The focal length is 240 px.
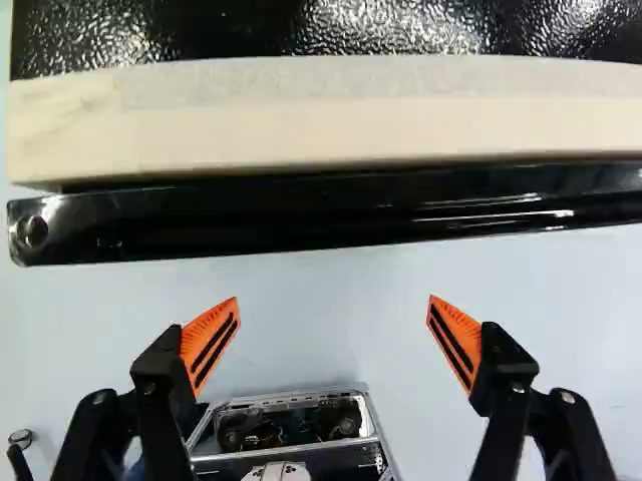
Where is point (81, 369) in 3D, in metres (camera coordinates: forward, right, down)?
(0.843, -0.908, 0.433)

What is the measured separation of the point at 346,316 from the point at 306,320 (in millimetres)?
153

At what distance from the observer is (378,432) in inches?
25.52

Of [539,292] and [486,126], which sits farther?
[539,292]

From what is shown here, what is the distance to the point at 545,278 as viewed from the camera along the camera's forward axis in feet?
3.248

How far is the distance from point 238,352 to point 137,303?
0.404m

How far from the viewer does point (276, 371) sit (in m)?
0.895

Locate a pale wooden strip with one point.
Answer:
[331,114]

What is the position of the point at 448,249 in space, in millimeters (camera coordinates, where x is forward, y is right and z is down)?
(949, 469, -7)

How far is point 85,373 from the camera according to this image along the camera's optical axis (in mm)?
844

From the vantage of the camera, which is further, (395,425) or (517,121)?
(395,425)

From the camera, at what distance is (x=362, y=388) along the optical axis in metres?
0.885

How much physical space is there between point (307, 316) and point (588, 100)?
2.873 feet

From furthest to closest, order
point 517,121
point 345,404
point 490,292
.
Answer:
point 490,292 > point 345,404 > point 517,121

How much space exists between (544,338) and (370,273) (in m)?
0.798

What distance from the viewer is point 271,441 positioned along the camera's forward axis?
0.748m

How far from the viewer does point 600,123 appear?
12.6 centimetres

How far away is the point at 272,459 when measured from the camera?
58.7cm
